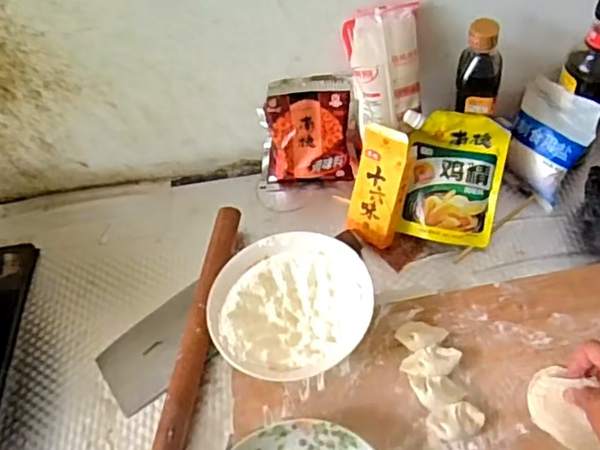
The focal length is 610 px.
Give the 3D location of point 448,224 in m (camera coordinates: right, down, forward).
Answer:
(0.184, 0.000, 0.732)

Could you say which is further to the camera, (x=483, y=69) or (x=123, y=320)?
(x=123, y=320)

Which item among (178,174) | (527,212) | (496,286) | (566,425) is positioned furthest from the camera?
(178,174)

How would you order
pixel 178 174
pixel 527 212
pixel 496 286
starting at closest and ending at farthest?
1. pixel 496 286
2. pixel 527 212
3. pixel 178 174

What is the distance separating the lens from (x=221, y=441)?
25.89 inches

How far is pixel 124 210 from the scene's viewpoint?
0.86 meters

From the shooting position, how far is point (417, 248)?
2.467 feet

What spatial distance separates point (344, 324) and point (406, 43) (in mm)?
320

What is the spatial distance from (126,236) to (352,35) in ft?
1.30

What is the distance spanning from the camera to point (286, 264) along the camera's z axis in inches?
27.38

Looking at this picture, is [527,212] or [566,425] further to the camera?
[527,212]

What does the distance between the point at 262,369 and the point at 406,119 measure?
1.067ft

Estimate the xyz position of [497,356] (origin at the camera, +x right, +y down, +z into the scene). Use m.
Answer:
(0.212, 0.141, 0.639)

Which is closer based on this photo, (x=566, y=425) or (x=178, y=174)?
(x=566, y=425)

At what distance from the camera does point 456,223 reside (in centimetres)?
72.9

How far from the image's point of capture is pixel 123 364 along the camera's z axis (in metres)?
0.72

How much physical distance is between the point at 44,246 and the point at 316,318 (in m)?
0.39

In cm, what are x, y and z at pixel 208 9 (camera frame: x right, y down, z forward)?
(-10.1, -23.9, 66.9)

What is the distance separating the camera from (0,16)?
652 mm

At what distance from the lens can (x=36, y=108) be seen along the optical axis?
76.2cm

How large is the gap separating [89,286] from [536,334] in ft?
1.76

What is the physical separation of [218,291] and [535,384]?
1.133 feet

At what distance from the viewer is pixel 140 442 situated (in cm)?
67.0
